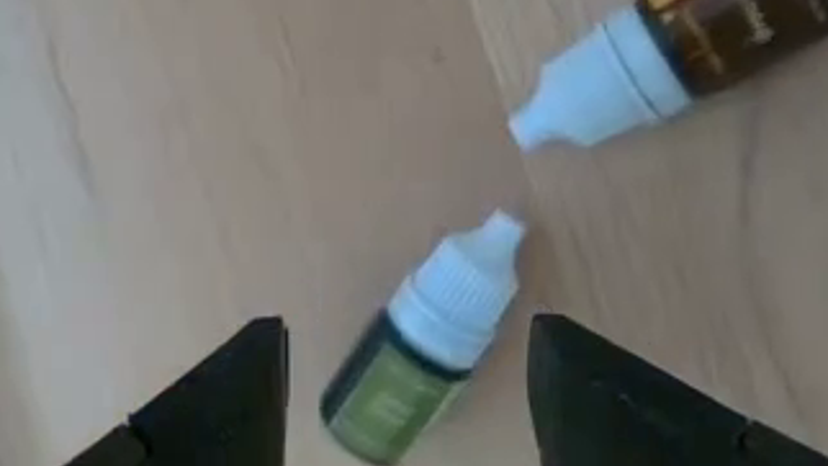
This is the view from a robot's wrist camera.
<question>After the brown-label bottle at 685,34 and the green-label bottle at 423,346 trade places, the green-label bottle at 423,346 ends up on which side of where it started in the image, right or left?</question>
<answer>right</answer>
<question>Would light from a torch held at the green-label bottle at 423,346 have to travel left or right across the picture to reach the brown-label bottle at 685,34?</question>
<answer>right</answer>
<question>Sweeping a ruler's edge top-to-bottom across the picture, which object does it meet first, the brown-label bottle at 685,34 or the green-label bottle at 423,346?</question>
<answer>the brown-label bottle</answer>
